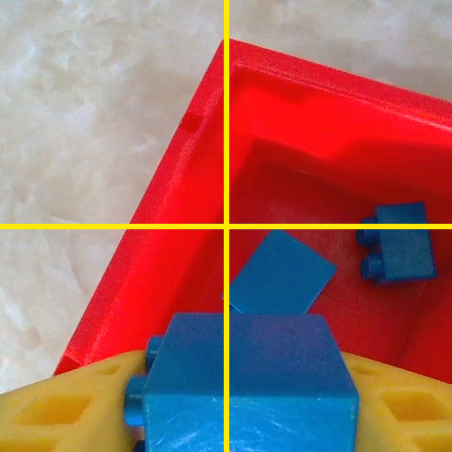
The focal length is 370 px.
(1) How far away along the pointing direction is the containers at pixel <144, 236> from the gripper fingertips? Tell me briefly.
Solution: Roughly 3.9 centimeters ahead of the tips.
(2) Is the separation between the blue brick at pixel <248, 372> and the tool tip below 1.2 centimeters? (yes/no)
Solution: no
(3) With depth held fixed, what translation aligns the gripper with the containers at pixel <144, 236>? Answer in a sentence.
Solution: Correction is 2.9 centimeters to the left and 1.8 centimeters up.
